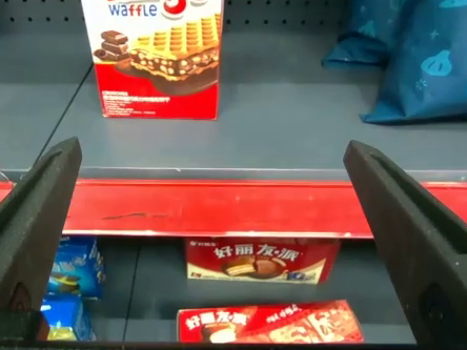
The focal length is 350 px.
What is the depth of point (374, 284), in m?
0.625
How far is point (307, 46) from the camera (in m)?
0.424
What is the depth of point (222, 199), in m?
0.239
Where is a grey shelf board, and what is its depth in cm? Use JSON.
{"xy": [167, 292], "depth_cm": 60.7}
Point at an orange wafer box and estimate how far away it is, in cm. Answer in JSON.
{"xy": [154, 9], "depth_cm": 23.0}
